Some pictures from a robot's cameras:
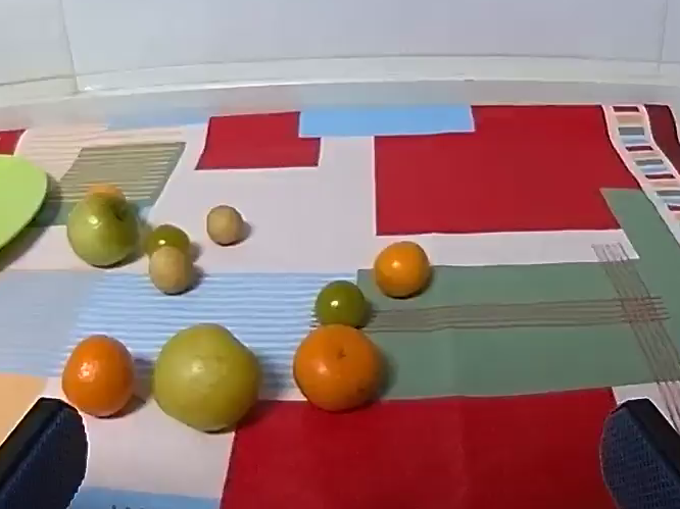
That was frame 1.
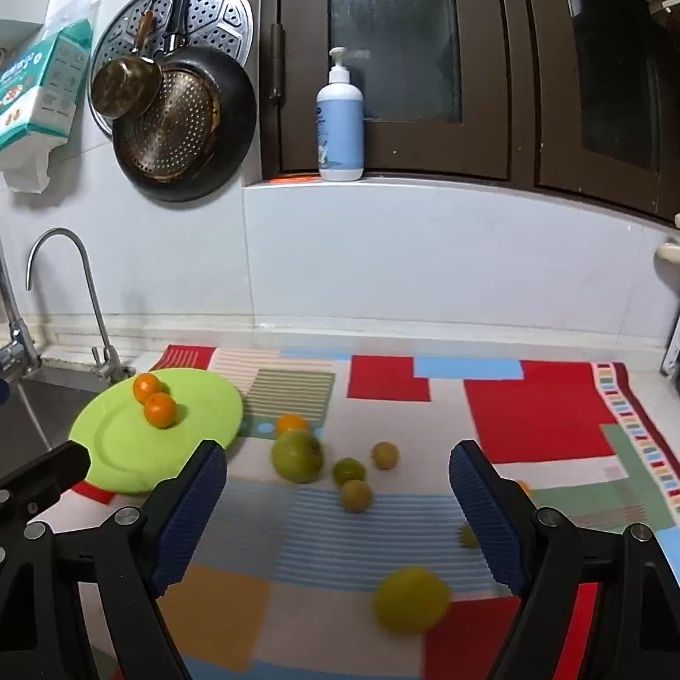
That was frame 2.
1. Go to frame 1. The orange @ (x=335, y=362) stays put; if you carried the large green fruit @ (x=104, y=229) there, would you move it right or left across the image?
right
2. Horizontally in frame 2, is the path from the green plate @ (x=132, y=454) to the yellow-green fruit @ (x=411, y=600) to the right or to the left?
right
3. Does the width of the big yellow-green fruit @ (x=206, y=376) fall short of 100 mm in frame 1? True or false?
true
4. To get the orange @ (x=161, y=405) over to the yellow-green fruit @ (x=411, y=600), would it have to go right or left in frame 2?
right
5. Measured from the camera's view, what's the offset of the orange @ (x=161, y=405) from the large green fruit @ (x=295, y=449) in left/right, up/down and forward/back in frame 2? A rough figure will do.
left by 163 mm, up by 23 mm and forward by 63 mm
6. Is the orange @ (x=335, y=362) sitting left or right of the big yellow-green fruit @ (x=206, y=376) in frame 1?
right
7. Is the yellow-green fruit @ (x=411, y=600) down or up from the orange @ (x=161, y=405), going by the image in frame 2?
down
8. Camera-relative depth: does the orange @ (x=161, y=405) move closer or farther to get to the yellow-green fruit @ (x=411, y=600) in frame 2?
closer
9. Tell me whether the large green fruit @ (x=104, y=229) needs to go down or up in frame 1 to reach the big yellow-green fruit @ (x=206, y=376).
down
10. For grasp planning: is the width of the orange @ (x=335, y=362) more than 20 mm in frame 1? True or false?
true
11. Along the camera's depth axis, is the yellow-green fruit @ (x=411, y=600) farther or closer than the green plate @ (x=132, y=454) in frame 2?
closer
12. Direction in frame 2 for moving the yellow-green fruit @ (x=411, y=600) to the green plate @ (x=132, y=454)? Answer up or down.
up
